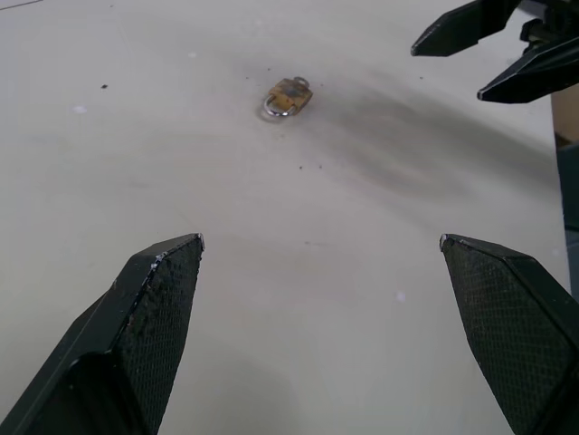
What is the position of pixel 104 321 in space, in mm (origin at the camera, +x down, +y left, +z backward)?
(18, 32, -61)

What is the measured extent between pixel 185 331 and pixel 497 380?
70mm

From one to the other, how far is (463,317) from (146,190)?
0.447 feet

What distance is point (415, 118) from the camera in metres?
0.270

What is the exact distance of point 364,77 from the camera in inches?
11.34

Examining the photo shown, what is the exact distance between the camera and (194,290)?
9.7 cm

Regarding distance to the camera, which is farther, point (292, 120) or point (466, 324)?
point (292, 120)

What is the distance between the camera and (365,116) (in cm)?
25.4

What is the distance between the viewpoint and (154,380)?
6.8cm

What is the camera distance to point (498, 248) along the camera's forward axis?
83mm

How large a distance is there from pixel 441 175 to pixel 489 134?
88 millimetres

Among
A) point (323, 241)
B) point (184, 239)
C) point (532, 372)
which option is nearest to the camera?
point (532, 372)

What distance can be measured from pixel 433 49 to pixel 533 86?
0.264 ft

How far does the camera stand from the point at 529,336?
0.215 ft

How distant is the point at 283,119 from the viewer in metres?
0.232

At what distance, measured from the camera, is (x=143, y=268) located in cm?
7.1

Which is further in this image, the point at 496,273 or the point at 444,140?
the point at 444,140

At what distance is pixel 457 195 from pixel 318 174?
0.302 feet

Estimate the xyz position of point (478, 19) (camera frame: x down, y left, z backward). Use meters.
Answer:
(-0.128, -0.121, -0.226)

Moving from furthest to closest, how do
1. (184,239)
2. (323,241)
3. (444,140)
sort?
(444,140), (323,241), (184,239)

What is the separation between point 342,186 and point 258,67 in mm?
115

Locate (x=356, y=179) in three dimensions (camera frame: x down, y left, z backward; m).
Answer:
(-0.024, -0.041, -0.215)

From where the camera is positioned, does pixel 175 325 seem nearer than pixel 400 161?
Yes
